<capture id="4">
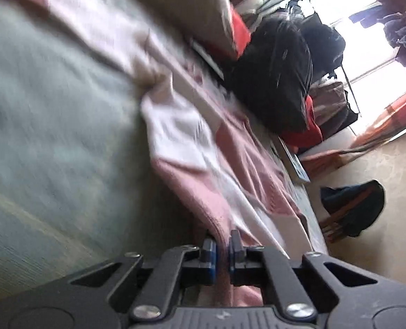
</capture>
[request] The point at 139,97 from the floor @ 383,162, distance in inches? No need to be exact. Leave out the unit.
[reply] 87
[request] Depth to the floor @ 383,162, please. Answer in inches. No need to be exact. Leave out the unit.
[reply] 71
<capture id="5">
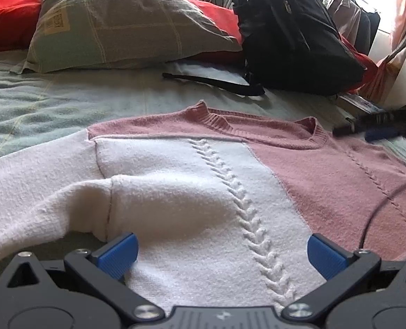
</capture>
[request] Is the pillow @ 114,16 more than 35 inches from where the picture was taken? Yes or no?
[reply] no
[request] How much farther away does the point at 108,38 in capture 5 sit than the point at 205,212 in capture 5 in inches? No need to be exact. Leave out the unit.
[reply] 9
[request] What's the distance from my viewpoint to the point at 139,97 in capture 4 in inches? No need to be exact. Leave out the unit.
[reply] 11
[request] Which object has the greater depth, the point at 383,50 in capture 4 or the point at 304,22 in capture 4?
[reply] point at 383,50 in capture 4
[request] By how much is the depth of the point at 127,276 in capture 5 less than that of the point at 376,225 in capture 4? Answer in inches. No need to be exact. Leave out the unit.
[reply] 57
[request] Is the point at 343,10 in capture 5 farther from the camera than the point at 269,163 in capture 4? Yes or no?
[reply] yes
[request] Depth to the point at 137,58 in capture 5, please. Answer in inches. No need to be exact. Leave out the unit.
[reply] 18
